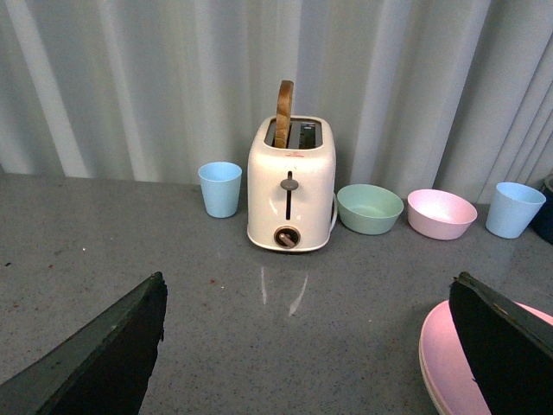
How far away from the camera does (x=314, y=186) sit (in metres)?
0.48

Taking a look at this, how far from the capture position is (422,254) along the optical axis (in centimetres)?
57.8

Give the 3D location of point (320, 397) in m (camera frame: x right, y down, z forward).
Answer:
(0.047, 0.194, 0.361)

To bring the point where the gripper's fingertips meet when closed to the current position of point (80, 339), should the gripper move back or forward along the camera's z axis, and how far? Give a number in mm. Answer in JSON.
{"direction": "back", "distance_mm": 32}

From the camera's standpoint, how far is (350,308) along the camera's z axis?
0.47 metres

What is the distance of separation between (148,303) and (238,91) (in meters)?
0.63

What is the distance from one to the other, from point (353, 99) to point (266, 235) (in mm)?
314

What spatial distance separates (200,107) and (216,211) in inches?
7.89

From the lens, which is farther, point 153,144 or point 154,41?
point 153,144

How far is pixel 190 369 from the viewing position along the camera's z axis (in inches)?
15.09

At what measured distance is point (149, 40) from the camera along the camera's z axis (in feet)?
2.04

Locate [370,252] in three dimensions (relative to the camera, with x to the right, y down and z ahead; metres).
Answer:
(0.158, 0.066, 0.580)

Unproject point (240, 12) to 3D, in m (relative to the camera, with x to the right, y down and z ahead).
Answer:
(-0.061, -0.341, 0.584)

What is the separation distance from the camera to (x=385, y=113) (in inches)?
25.96

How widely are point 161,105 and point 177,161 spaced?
123mm

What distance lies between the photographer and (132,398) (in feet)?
0.26

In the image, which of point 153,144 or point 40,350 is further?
point 153,144

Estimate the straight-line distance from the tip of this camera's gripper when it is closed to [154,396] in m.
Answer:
0.34

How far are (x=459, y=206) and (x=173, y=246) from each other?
52.9cm

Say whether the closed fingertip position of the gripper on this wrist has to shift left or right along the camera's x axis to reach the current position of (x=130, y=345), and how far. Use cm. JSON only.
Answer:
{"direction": "left", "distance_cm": 4.2}

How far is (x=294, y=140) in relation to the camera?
0.54 m

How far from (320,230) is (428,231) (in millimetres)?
220

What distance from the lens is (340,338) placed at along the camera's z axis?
427mm

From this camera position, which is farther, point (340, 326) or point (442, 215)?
point (442, 215)

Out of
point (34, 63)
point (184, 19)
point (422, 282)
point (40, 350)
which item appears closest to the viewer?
point (40, 350)

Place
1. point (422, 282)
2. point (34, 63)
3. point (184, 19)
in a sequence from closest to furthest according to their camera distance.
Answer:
1. point (422, 282)
2. point (184, 19)
3. point (34, 63)

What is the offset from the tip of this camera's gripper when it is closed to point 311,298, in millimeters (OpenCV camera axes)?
(41, 99, 382)
